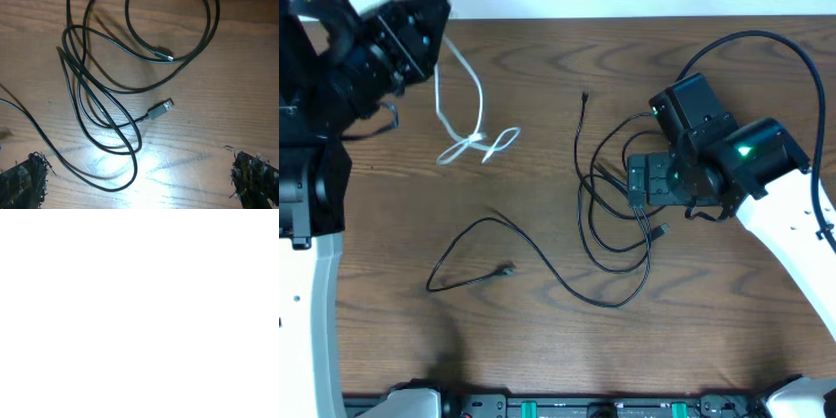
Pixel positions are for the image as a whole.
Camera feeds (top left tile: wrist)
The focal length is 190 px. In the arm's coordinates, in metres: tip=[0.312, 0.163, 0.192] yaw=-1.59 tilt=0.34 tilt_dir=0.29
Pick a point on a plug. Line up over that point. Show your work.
Plug: at (161, 108)
Spot straight below the gripper: (149, 113)
Error right in the picture ~ 0.018 m
Error up in the picture ~ 0.007 m
Picture right, in the arm's axes = (cos(yaw), sin(yaw)) = (cos(-1.59), sin(-1.59)) = (-0.019, -1.000)
Picture up, in the arm's axes = (-sin(yaw), cos(yaw)) = (1.000, -0.019)
Move = error right * picture right + error up * picture up = 0.018 * (-0.019, -1.000) + 0.007 * (1.000, -0.019) = (0.007, -0.018) m
New position = tip + move = (0.312, 0.163) + (0.007, -0.018) = (0.319, 0.145) m
Length of the move = sqrt(0.007**2 + (-0.018)**2) = 0.019 m
Lined up to begin with (within 0.02 m)? 0.019 < 0.02, so yes
